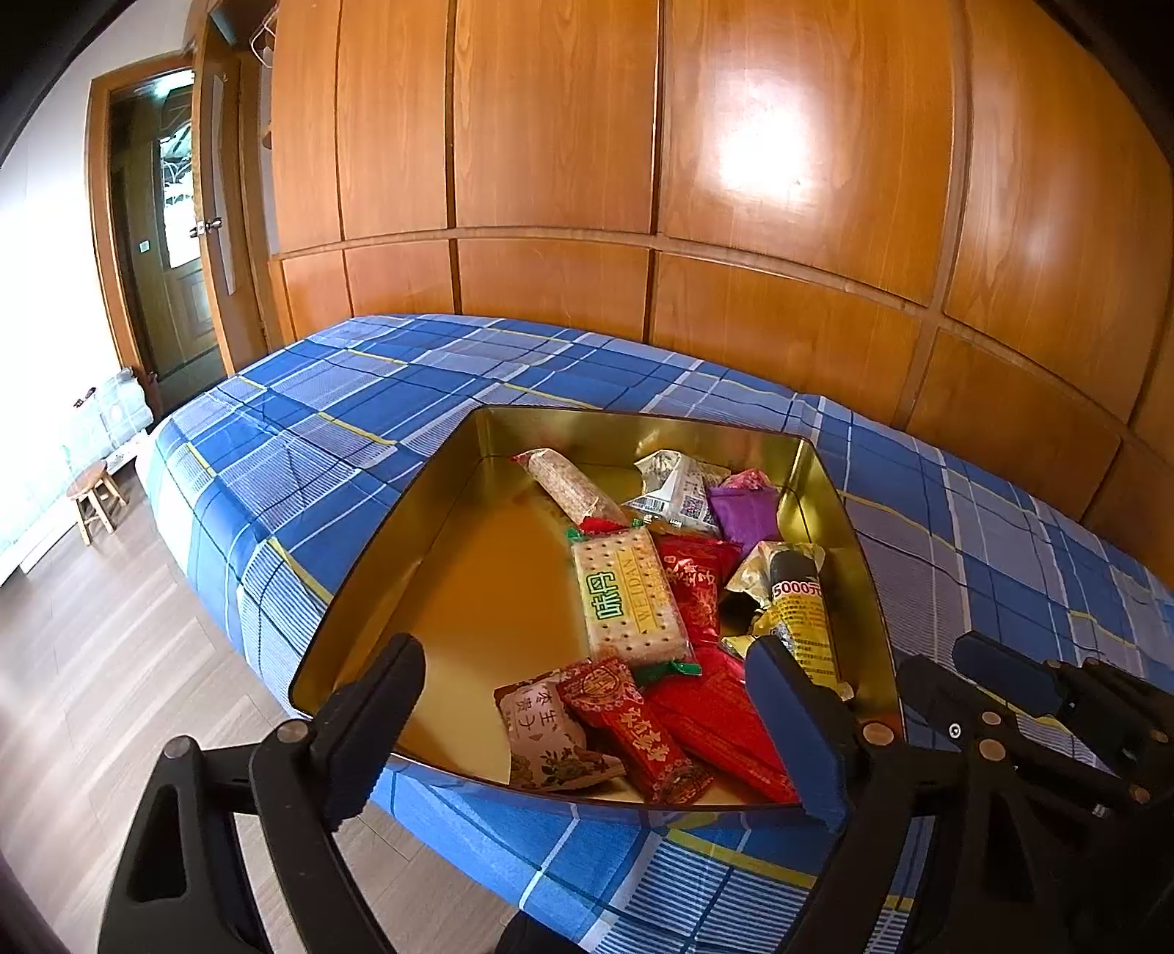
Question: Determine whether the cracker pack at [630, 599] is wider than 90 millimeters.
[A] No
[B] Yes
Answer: [A] No

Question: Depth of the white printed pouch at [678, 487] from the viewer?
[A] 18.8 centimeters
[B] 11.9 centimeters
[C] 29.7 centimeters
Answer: [C] 29.7 centimeters

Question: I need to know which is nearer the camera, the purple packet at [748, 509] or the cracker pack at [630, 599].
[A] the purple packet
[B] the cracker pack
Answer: [B] the cracker pack

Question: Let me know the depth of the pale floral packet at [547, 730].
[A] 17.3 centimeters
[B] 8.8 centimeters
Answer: [A] 17.3 centimeters

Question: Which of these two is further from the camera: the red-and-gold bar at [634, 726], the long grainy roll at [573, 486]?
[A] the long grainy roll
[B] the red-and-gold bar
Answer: [A] the long grainy roll

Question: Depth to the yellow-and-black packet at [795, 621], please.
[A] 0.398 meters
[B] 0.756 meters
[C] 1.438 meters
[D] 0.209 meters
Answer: [D] 0.209 meters

